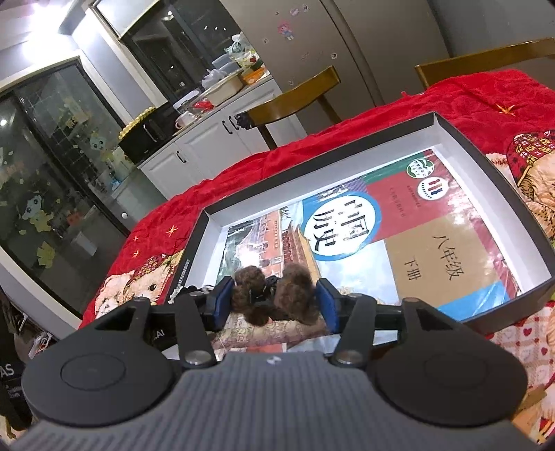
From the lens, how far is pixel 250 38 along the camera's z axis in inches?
39.29

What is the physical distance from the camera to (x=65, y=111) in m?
1.47

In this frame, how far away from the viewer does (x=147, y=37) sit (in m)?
1.64

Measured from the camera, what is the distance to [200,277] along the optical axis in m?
0.30

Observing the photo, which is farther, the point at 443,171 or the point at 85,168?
the point at 85,168

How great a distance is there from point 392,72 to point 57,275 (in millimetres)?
2231

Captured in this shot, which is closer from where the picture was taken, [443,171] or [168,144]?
[443,171]

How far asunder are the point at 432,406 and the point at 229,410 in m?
0.04

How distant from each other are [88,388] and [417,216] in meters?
0.23

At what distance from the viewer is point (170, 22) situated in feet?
5.10

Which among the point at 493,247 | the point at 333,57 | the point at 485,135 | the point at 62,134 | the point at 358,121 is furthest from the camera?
the point at 62,134

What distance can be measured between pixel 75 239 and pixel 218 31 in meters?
1.88

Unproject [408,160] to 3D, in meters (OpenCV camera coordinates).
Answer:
(0.141, -0.064, 0.243)

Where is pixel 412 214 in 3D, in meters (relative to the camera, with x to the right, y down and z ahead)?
(0.118, -0.006, 0.200)

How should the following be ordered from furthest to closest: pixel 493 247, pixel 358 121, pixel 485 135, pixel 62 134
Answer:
pixel 62 134
pixel 358 121
pixel 485 135
pixel 493 247

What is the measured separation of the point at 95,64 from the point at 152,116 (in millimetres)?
1020

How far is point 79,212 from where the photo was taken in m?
1.48

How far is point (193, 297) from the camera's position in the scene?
9.7 cm

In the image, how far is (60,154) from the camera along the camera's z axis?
1.37 meters

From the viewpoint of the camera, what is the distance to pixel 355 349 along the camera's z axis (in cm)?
6.0

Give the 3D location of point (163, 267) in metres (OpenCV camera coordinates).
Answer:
(-0.184, 0.078, 0.397)

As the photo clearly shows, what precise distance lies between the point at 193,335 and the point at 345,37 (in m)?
1.31

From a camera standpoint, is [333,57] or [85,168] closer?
[333,57]
